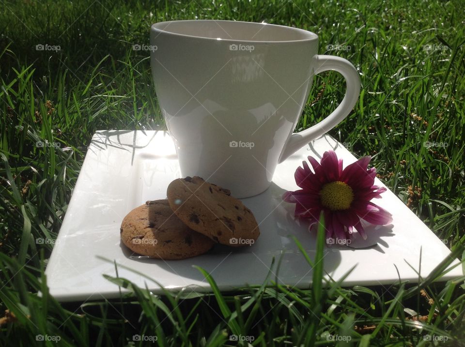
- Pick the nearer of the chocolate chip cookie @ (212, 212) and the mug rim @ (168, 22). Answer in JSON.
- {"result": "chocolate chip cookie"}
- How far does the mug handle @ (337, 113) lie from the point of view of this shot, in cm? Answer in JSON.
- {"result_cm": 40.1}
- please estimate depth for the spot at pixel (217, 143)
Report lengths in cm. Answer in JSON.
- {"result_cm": 36.8}
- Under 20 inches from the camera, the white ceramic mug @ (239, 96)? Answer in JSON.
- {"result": true}
